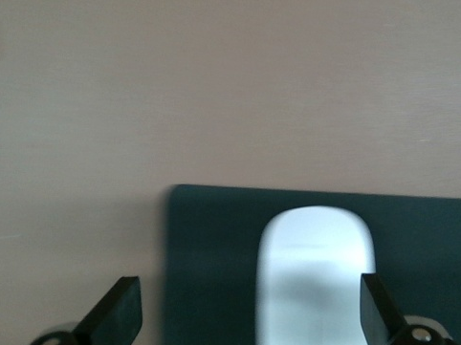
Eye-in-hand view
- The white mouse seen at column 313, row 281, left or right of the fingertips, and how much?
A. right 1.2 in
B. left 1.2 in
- A
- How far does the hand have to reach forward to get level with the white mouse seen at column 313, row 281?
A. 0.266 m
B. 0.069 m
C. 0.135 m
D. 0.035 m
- D
